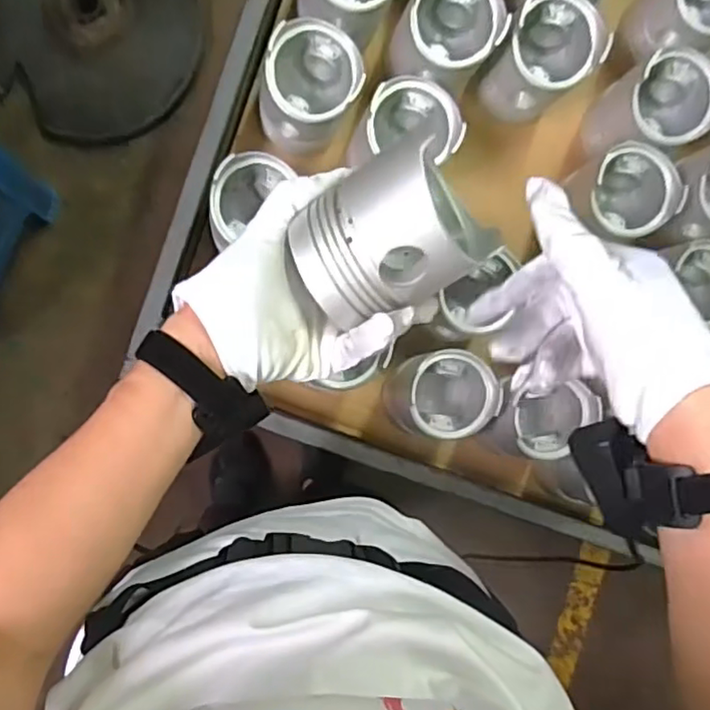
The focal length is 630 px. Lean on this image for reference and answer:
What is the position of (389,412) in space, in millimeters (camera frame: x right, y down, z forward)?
(30, 68, 683)

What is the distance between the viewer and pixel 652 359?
14.48 inches

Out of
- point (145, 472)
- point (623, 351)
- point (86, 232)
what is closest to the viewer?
point (145, 472)

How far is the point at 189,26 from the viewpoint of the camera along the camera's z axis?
4.041 feet

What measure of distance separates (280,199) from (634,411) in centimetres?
23.8

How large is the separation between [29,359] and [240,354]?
101.2 cm

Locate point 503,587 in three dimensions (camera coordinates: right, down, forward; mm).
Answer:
(305, 503, 1333)

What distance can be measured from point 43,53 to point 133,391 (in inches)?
42.86

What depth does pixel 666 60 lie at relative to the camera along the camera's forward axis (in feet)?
2.309

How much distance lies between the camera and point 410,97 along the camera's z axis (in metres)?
0.647

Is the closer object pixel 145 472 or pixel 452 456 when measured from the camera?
pixel 145 472

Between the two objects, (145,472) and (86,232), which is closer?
(145,472)

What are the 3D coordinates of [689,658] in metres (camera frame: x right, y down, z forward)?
(0.181, 0.172, 0.358)

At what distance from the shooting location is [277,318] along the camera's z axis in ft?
1.264

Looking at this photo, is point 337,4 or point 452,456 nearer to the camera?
point 337,4

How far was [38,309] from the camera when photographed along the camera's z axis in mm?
1189

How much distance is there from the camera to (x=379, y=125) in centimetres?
67.8

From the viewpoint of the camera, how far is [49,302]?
3.920 ft

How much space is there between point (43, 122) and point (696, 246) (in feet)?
3.575

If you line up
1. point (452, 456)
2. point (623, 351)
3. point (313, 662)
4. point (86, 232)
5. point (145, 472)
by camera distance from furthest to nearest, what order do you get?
point (86, 232), point (452, 456), point (623, 351), point (145, 472), point (313, 662)

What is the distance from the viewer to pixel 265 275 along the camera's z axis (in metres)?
0.383

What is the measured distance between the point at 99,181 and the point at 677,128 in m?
0.932

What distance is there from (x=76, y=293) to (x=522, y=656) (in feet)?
3.679
